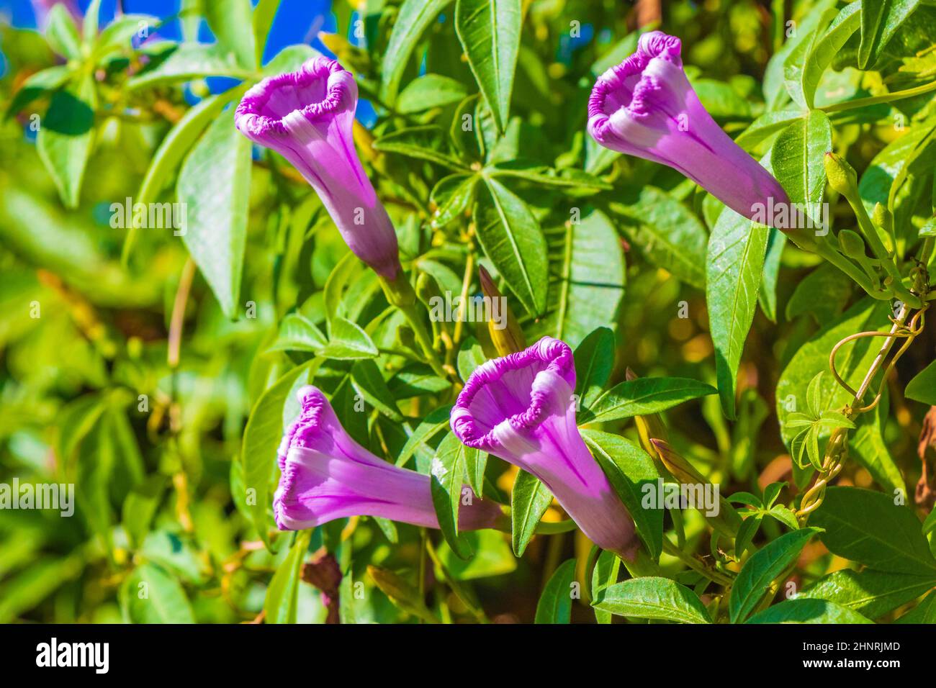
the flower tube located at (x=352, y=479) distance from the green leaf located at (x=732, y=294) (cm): 10
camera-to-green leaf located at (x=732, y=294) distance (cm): 31
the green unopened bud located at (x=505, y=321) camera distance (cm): 33
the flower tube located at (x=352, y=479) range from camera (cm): 32
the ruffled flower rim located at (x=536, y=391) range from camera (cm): 29
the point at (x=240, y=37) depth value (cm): 40
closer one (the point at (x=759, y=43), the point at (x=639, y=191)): point at (x=639, y=191)
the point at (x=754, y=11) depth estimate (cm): 47
